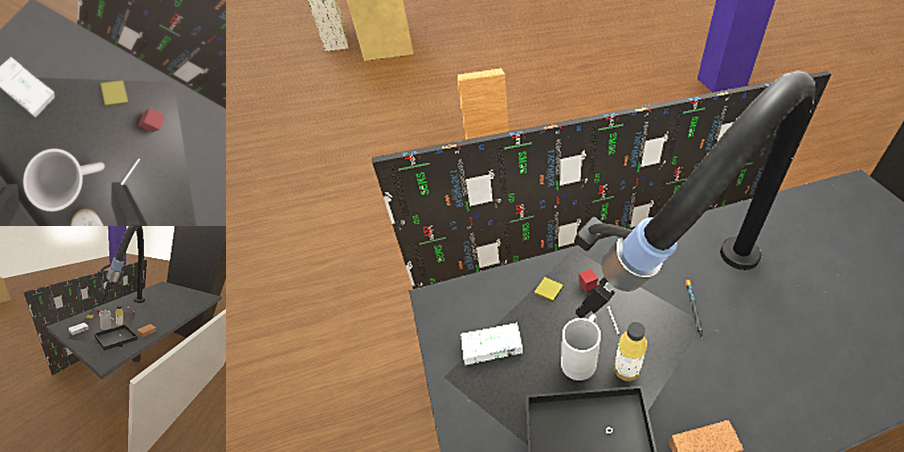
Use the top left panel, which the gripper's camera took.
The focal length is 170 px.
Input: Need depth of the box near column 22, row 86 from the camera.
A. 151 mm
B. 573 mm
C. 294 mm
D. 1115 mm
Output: C
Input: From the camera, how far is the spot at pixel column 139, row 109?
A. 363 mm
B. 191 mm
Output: A
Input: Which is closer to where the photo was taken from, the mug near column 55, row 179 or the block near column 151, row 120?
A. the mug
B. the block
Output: A
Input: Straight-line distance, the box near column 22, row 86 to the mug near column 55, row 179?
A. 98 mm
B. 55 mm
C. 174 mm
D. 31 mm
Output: C
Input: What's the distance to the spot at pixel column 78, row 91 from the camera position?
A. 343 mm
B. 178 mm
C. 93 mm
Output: A
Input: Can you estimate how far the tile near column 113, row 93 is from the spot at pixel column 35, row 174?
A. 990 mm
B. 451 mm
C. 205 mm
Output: C
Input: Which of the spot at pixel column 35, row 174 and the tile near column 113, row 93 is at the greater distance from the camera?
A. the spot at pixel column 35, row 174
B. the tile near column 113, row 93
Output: B
